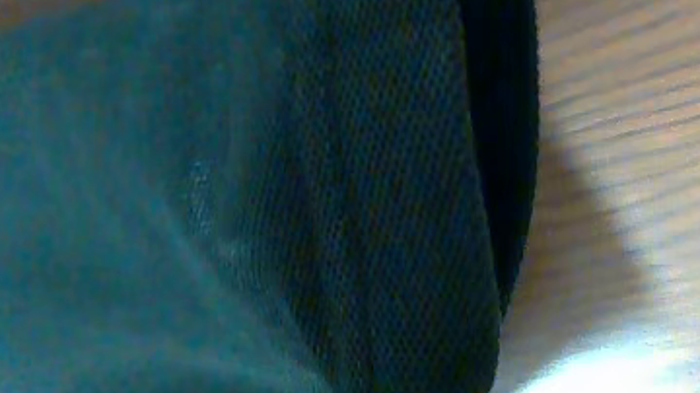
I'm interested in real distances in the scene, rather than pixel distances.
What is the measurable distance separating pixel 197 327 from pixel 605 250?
0.100 metres

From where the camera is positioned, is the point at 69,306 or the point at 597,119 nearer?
the point at 597,119

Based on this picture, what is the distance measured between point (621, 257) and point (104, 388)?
140 mm

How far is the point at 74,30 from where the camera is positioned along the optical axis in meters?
0.152

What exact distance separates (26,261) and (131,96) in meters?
0.060

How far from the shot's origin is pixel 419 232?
3.44 inches

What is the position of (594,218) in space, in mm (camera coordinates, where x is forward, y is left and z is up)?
(142, -57, -5)

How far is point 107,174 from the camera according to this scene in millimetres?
153

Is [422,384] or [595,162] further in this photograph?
[595,162]

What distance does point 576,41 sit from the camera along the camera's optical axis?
13.0cm

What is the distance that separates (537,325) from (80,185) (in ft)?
0.385

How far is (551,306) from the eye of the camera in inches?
6.00

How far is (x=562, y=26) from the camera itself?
5.11 inches

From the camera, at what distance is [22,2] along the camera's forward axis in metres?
0.157

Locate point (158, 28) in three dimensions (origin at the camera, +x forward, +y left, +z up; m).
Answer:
(0.142, 0.041, 0.037)

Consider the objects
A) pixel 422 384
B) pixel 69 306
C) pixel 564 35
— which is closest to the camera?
pixel 422 384

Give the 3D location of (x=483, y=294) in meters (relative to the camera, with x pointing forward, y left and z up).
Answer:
(0.088, -0.019, -0.014)

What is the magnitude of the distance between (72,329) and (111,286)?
2.1cm

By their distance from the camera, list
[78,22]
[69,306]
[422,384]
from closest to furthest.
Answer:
[422,384], [78,22], [69,306]

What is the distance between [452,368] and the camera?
86mm

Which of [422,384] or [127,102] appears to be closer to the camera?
[422,384]

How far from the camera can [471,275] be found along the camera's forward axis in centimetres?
8.7

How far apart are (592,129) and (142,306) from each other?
0.117m
